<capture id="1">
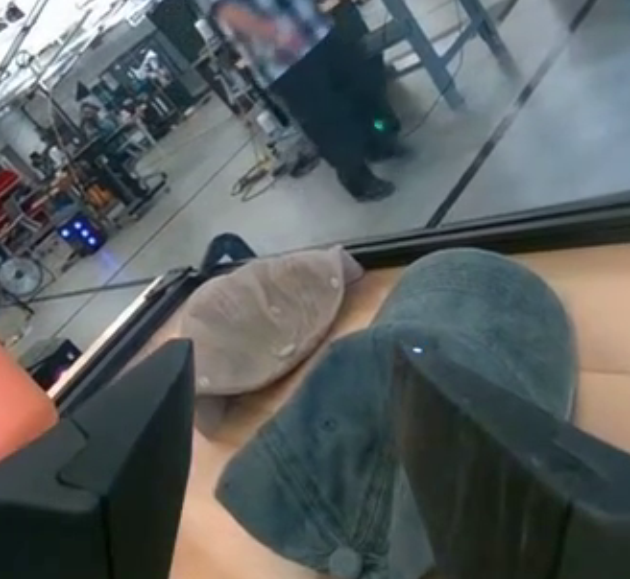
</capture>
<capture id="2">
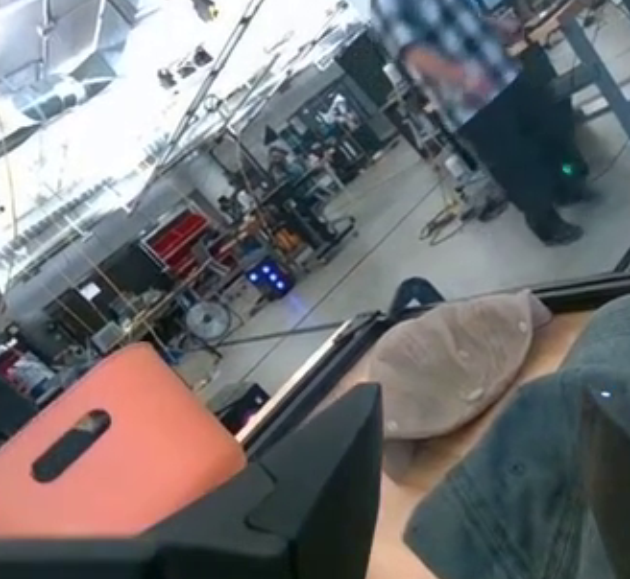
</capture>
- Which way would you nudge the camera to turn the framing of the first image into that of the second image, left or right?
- Left.
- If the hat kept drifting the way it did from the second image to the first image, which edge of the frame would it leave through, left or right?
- Left.
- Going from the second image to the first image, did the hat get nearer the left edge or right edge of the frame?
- Left edge.
